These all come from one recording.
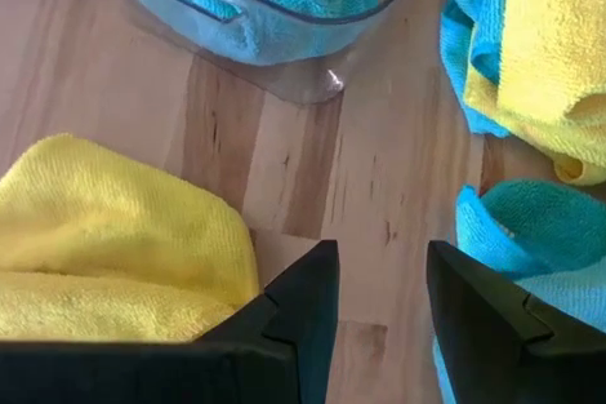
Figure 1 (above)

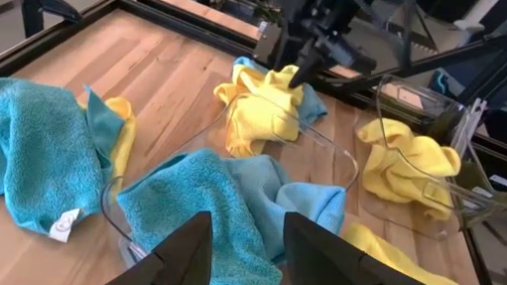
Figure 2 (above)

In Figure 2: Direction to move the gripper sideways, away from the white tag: right.
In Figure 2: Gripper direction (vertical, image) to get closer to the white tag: down.
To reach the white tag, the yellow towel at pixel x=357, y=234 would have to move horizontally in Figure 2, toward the left.
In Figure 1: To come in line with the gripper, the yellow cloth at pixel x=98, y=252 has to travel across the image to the right.
